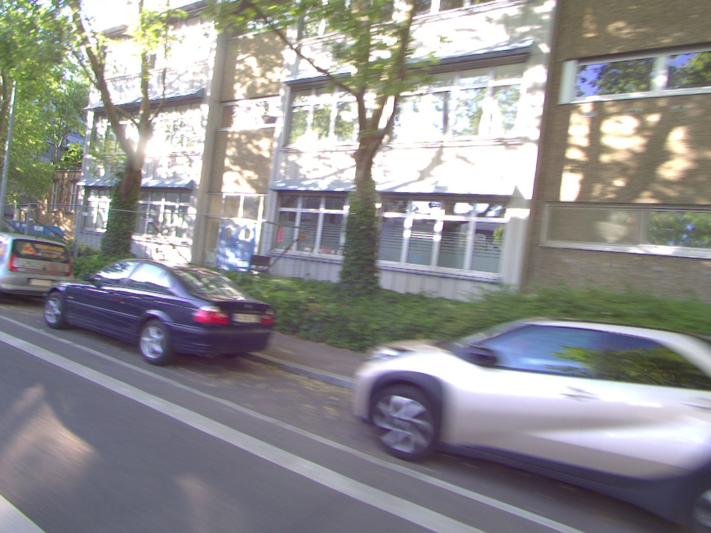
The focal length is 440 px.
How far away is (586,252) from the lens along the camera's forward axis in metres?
11.8

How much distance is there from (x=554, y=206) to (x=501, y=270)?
2.22 m

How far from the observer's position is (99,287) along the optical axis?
6713 mm

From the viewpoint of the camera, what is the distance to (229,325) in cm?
601

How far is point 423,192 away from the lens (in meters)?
13.0

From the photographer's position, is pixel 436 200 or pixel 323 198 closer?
pixel 436 200

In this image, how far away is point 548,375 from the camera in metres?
4.27

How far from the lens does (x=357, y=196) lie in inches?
412

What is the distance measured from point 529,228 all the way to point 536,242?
0.43m

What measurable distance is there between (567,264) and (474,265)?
7.77 feet

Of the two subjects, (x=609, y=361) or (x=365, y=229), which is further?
(x=365, y=229)

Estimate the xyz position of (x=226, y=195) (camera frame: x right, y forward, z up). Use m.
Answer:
(-5.48, 18.39, 2.88)

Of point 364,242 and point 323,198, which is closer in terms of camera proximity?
point 364,242

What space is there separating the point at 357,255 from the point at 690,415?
297 inches

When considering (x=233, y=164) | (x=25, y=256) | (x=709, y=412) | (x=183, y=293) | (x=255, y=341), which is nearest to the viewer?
(x=709, y=412)

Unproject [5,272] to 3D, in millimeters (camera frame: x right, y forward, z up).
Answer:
(-7259, 8726, -121)

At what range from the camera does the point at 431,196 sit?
1350 centimetres

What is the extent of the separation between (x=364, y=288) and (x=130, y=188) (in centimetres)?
964

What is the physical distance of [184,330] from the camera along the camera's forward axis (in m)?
5.76

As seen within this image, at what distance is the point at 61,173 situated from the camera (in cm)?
4323

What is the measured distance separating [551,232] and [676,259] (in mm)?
2804

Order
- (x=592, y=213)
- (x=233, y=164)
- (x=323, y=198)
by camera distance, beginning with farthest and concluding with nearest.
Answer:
(x=233, y=164) → (x=323, y=198) → (x=592, y=213)

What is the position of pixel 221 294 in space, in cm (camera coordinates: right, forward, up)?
(-197, 634, -39)
